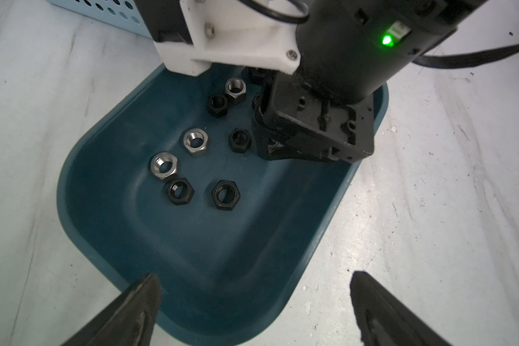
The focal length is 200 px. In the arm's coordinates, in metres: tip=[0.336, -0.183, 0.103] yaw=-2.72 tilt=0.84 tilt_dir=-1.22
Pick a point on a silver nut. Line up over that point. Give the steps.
Silver nut: at (164, 157)
Going straight down, the gripper lands at: (238, 264)
Offset right in the image ≈ -0.069 m
Offset up in the image ≈ 0.085 m
Image right, in the arm's axes = (cos(yaw), sin(yaw)) = (cos(-2.72), sin(-2.72)) = (-0.912, -0.409)
Image up, in the arm's axes = (-sin(yaw), cos(yaw)) = (0.409, -0.912)
Move = offset right × image right + offset up × image up = -0.069 × (-0.912, -0.409) + 0.085 × (0.409, -0.912) = (0.098, -0.049) m
Target = tip + move = (0.336, -0.183) + (0.098, -0.049) = (0.434, -0.232) m
Length of the move = √(0.098² + (-0.049)²) = 0.110 m
Lined up before the move (within 0.02 m)? 0.110 ≥ 0.02, so no
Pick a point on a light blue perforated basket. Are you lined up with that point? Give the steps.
Light blue perforated basket: at (108, 5)
Going straight down, the gripper lands at: (238, 264)
Offset right in the image ≈ -0.139 m
Offset up in the image ≈ 0.233 m
Image right, in the arm's axes = (cos(yaw), sin(yaw)) = (cos(-2.72), sin(-2.72)) = (-0.912, -0.409)
Image up, in the arm's axes = (-sin(yaw), cos(yaw)) = (0.409, -0.912)
Move = offset right × image right + offset up × image up = -0.139 × (-0.912, -0.409) + 0.233 × (0.409, -0.912) = (0.222, -0.156) m
Target = tip + move = (0.336, -0.183) + (0.222, -0.156) = (0.558, -0.339) m
Length of the move = √(0.222² + (-0.156)²) = 0.271 m
Lined up (within 0.02 m)? 0.271 ≥ 0.02, so no
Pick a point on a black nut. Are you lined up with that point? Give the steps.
Black nut: at (225, 203)
Going straight down, the gripper lands at: (238, 264)
Offset right in the image ≈ -0.012 m
Offset up in the image ≈ 0.046 m
Image right, in the arm's axes = (cos(yaw), sin(yaw)) = (cos(-2.72), sin(-2.72)) = (-0.912, -0.409)
Image up, in the arm's axes = (-sin(yaw), cos(yaw)) = (0.409, -0.912)
Move = offset right × image right + offset up × image up = -0.012 × (-0.912, -0.409) + 0.046 × (0.409, -0.912) = (0.030, -0.037) m
Target = tip + move = (0.336, -0.183) + (0.030, -0.037) = (0.366, -0.220) m
Length of the move = √(0.030² + (-0.037)²) = 0.048 m
Lined up (within 0.02 m)? 0.048 ≥ 0.02, so no
